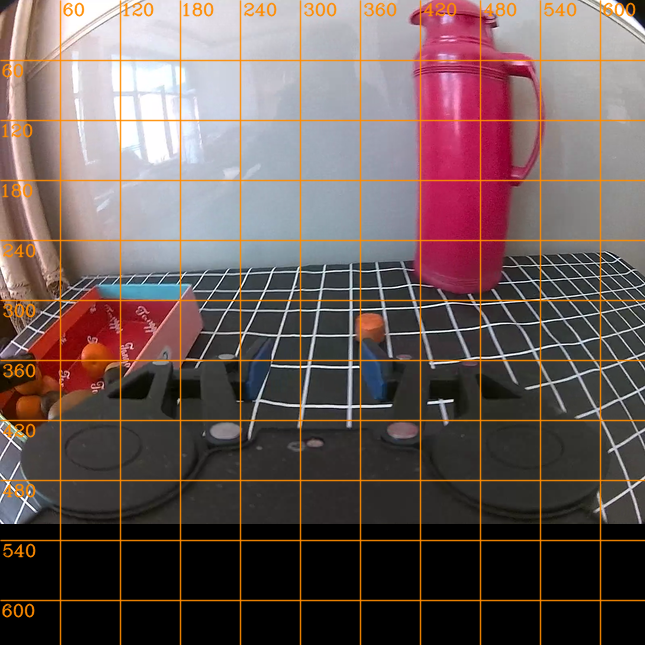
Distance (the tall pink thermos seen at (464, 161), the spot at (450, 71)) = 11 cm.
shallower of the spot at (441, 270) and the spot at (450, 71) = The spot at (450, 71).
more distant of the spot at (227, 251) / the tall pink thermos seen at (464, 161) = The spot at (227, 251).
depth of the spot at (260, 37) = 34 cm.
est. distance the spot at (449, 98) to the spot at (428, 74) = 4 cm.
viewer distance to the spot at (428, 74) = 27 cm.
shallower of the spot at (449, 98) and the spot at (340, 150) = The spot at (449, 98).
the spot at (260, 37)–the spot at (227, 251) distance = 35 cm.
